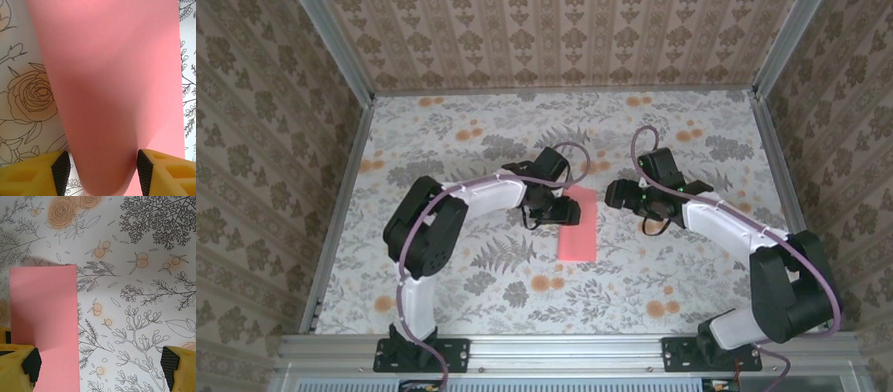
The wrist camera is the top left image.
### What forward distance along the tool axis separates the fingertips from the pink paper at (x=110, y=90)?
0.8 cm in the pointing direction.

